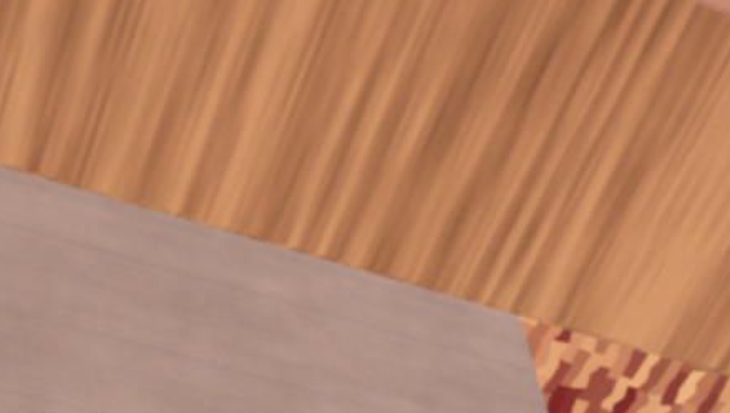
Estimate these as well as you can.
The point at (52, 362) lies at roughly 72 centimeters from the camera.
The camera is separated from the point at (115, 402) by 71 centimeters.
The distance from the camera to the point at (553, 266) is 23 centimeters.
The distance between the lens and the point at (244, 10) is 20 centimeters.
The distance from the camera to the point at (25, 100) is 21 centimeters.
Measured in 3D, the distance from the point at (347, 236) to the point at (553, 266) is 3 centimeters.
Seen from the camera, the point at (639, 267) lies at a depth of 23 centimeters.
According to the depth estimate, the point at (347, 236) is 22 centimeters from the camera.
